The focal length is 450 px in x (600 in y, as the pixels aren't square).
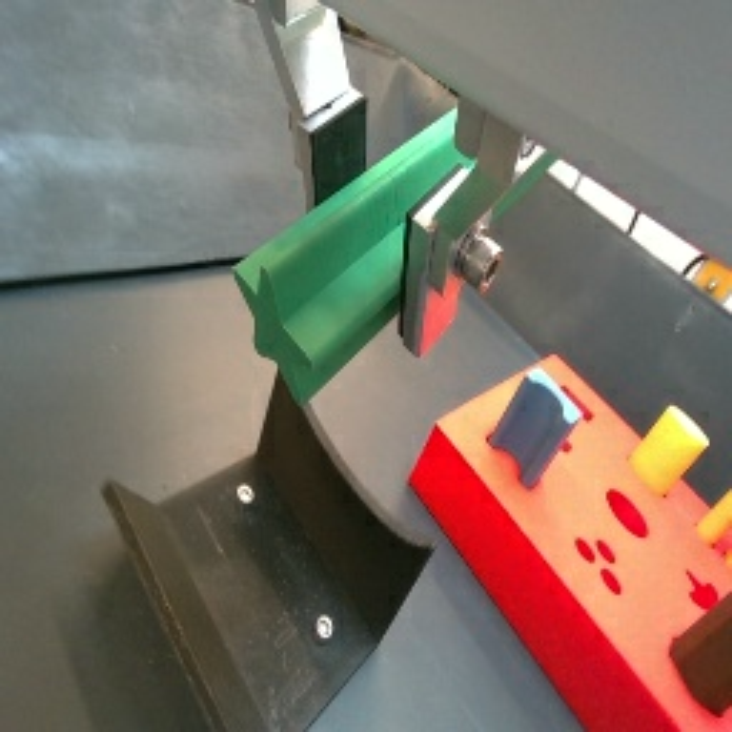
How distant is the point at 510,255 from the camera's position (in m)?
0.60

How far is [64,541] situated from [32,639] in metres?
0.04

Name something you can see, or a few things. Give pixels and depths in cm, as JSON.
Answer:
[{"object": "dark fixture", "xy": [258, 550], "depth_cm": 25.5}, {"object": "bar", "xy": [350, 258], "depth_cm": 12.4}]

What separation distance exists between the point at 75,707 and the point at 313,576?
11.9cm

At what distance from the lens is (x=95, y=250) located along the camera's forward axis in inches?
13.50

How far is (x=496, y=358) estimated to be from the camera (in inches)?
21.00

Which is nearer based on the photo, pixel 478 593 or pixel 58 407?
pixel 58 407

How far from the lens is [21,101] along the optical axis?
0.32 meters

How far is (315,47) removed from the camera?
4.82 inches

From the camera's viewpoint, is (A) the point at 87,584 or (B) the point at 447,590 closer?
(A) the point at 87,584

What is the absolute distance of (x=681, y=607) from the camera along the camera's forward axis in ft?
0.98

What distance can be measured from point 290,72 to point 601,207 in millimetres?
546

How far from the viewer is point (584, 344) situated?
1.808 feet

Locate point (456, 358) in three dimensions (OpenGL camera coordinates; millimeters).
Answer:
(109, 6, -496)

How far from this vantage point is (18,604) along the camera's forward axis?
0.660 ft

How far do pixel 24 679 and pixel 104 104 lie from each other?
317mm

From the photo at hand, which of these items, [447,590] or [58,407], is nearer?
[58,407]

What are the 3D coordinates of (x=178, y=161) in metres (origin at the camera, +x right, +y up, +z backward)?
(-0.161, 0.138, -0.399)
